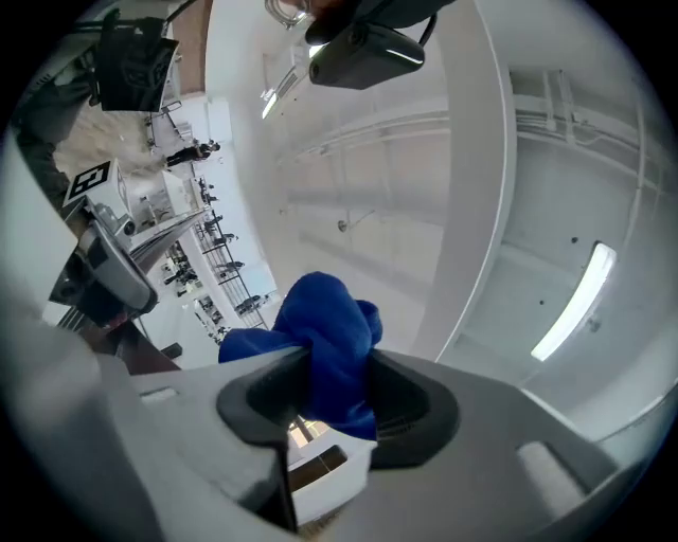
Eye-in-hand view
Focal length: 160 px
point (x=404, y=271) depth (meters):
2.74
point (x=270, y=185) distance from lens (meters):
4.56
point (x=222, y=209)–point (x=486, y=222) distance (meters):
6.95
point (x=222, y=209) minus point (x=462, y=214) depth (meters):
4.39
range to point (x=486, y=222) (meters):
0.48
